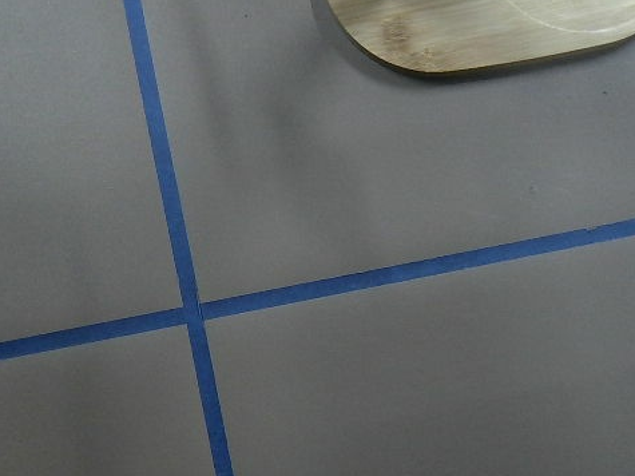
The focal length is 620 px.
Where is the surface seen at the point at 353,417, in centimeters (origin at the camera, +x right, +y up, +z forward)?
(2.1, -10.4, 35.7)

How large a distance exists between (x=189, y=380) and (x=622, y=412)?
0.253 meters

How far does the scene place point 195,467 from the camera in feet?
1.178

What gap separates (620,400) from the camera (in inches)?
13.89

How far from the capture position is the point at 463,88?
0.360 metres

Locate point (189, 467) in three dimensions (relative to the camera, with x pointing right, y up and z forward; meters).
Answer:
(-0.073, -0.131, 0.359)

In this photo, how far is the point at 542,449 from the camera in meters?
0.354

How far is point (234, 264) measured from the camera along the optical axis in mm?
361

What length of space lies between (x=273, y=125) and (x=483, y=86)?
12.4cm

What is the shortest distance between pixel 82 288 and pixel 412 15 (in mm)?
244

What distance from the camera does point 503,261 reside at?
0.357 meters

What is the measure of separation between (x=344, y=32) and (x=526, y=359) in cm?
21.7

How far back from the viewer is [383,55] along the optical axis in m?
0.355

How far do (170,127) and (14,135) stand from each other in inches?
3.47

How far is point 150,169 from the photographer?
0.364 m

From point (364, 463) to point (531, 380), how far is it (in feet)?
0.356

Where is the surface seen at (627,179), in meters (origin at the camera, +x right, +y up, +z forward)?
(0.183, 0.034, 0.356)

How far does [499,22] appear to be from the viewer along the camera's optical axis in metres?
0.354
